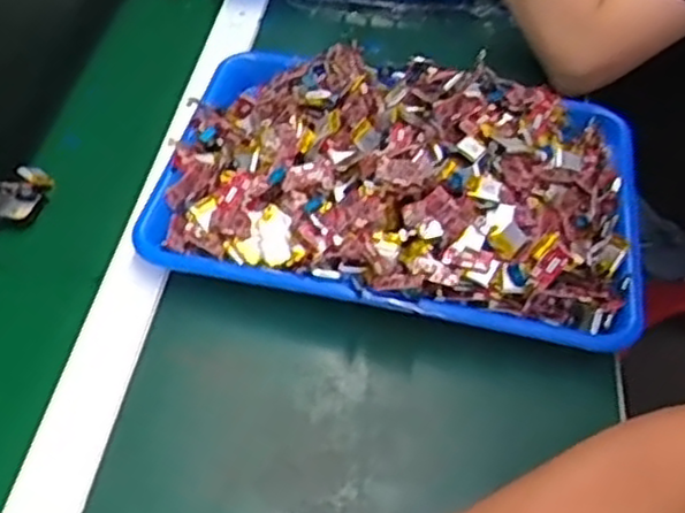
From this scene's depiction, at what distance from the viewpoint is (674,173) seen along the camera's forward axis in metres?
0.85

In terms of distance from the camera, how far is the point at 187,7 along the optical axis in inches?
31.62

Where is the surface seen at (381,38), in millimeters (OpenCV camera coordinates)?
(38, -213, 825)

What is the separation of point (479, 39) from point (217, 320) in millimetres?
425

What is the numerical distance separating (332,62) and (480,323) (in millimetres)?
242

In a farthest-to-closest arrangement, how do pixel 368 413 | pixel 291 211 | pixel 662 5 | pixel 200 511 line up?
1. pixel 662 5
2. pixel 291 211
3. pixel 368 413
4. pixel 200 511

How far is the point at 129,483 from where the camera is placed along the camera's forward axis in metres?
0.45

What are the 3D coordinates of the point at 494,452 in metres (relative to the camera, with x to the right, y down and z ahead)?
(0.088, 0.113, 0.490)

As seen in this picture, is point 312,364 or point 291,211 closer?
point 312,364

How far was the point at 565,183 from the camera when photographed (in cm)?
56.1

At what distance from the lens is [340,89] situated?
628mm

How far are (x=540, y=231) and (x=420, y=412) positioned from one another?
0.14 m

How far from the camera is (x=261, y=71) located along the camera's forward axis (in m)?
0.69

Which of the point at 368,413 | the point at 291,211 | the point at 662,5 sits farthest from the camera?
the point at 662,5

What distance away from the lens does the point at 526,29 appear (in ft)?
2.47

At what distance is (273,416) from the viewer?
496 millimetres

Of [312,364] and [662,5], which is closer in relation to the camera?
[312,364]

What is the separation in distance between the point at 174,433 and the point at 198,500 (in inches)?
1.66

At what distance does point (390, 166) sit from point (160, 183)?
0.17 meters

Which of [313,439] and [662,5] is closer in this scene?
[313,439]

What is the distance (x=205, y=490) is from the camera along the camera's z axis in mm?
460

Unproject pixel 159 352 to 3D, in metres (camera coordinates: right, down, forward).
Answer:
(-0.111, 0.058, 0.507)

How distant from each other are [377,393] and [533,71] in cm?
38.5
